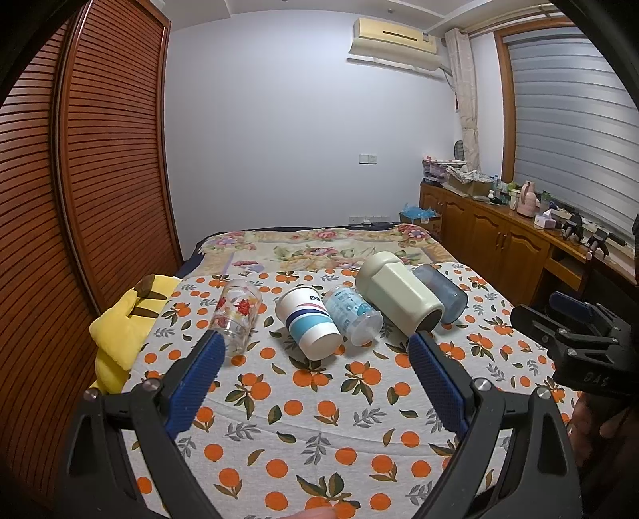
Query: Point to an orange-print cloth, then give the depth in feet.
Result: <320, 419>, 0.7 feet
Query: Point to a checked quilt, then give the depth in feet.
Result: I can't tell, because I don't see any checked quilt.
